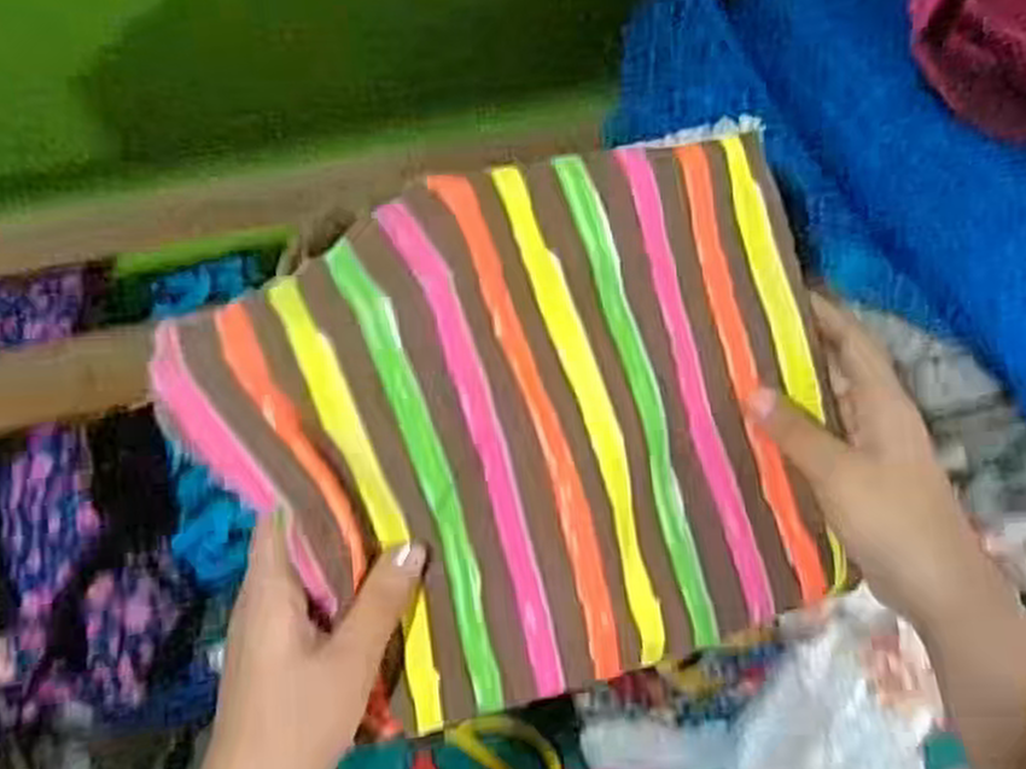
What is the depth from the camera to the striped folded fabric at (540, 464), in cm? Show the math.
Opposite edges: (159, 426), (794, 233)
Real size parallel to the image plane ≈ 25.9 cm
Apparent size = √((794 − 159)² + (426 − 233)²) = 664 px
Focal length ≈ 970 px
Distance from the camera = focal length × real size / apparent size = 970 × 25.9 / 664 = 37.8 cm
